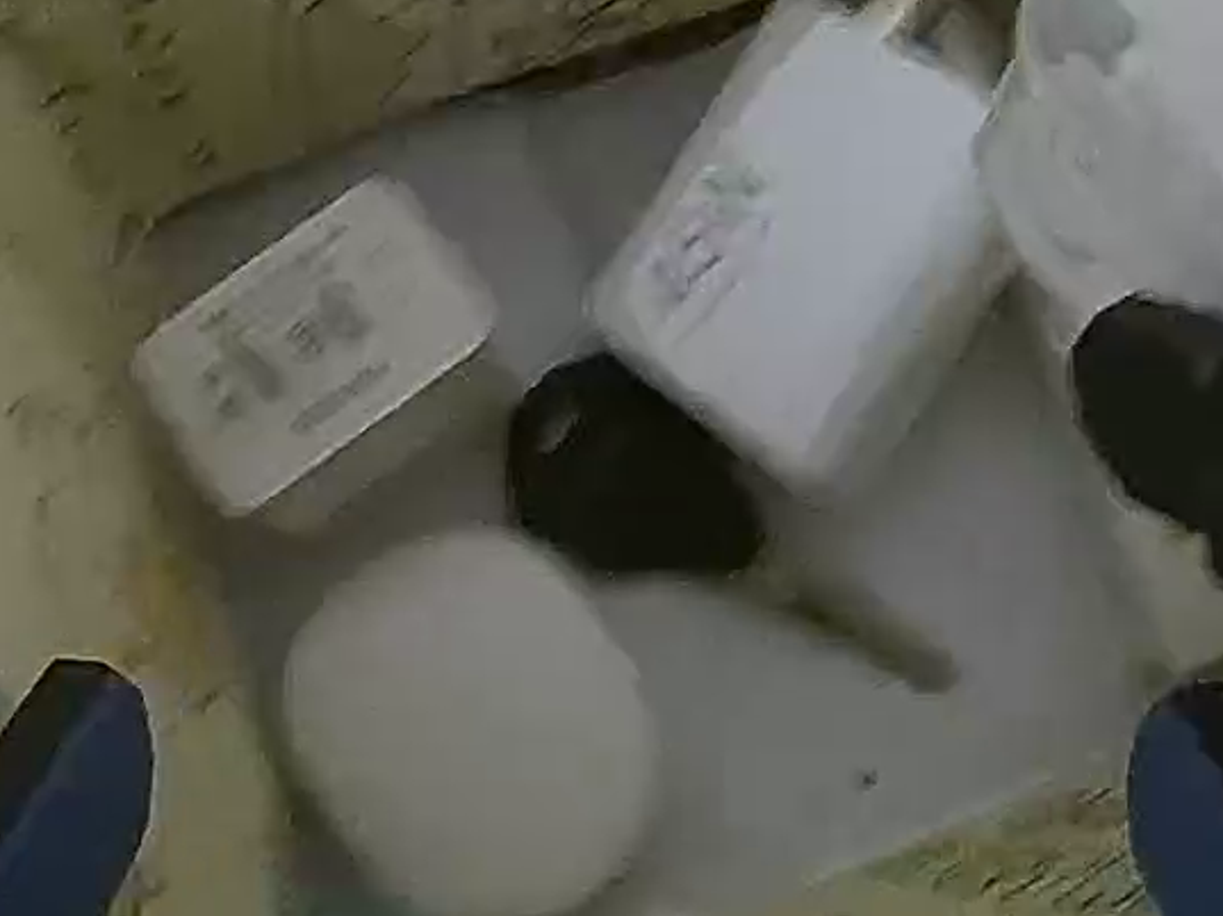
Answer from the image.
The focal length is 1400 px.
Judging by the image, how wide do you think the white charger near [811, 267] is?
Roughly 46 mm.

